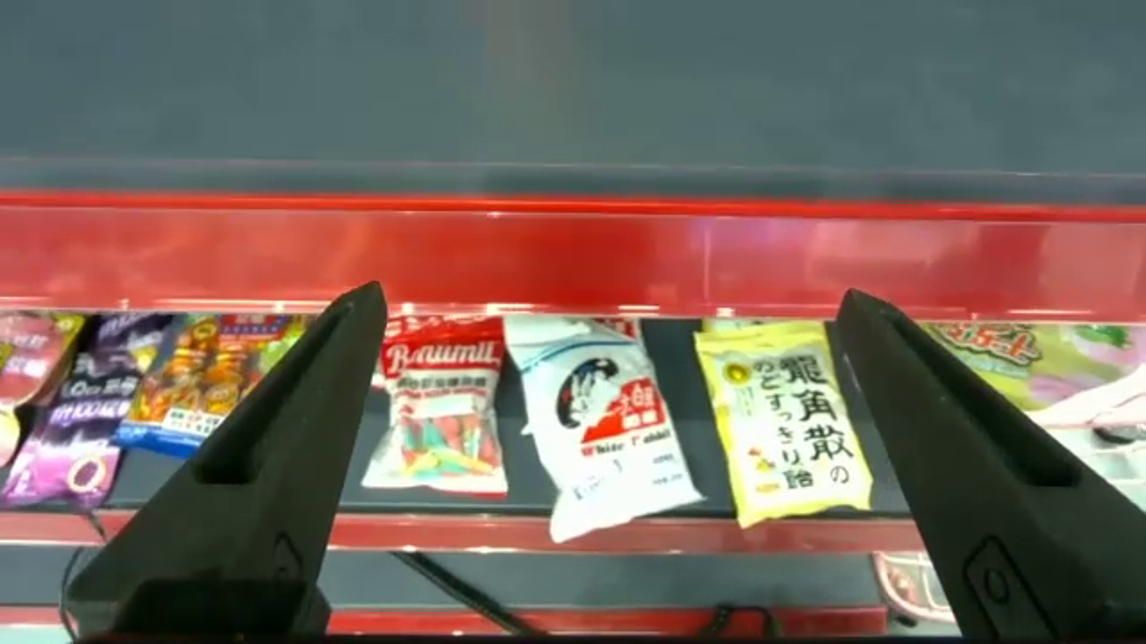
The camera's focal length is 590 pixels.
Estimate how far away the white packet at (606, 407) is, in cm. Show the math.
Physical size ≈ 12.4 cm
Edge pixels: (527, 431), (660, 392)
Size in pixels = √((660 - 527)² + (431 - 392)²) = 139 px
Distance = focal length × physical size / size in pixels = 590 × 12.4 / 139 = 52.6 cm
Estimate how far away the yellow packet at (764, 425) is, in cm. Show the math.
Physical size ≈ 12.4 cm
Edge pixels: (719, 436), (845, 406)
Size in pixels = √((845 - 719)² + (436 - 406)²) = 130 px
Distance = focal length × physical size / size in pixels = 590 × 12.4 / 130 = 56.3 cm
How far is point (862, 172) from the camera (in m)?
0.166
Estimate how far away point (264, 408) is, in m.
0.088
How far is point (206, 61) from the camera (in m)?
0.198
